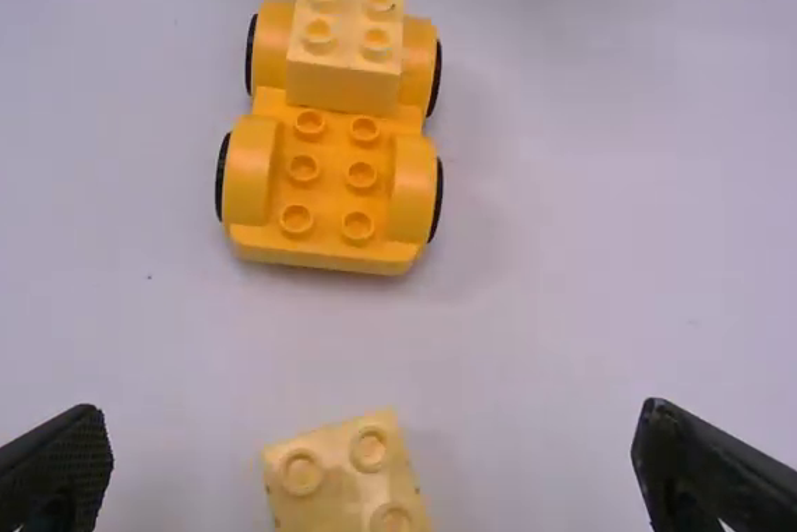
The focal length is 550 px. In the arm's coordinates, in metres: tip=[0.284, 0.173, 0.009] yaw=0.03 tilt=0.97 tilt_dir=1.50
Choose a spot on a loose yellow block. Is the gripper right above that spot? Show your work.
Loose yellow block: at (348, 493)
Where the gripper would land: (352, 455)
Offset right in the picture ≈ 0.000 m
Offset up in the picture ≈ -0.008 m
Picture right, in the arm's axes = (cos(yaw), sin(yaw)) = (cos(0.03), sin(0.03)) = (1.000, 0.030)
Picture up, in the arm's axes = (-sin(yaw), cos(yaw)) = (-0.030, 1.000)
Move = offset right * picture right + offset up * picture up = 0.000 * (1.000, 0.030) + (-0.008) * (-0.030, 1.000) = (0.000, -0.008) m
New position = tip + move = (0.284, 0.173) + (0.000, -0.008) = (0.284, 0.165) m
Length of the move = sqrt(0.000^2 + (-0.008)^2) = 0.008 m
Lined up (within 0.02 m)? 0.008 < 0.02, so yes
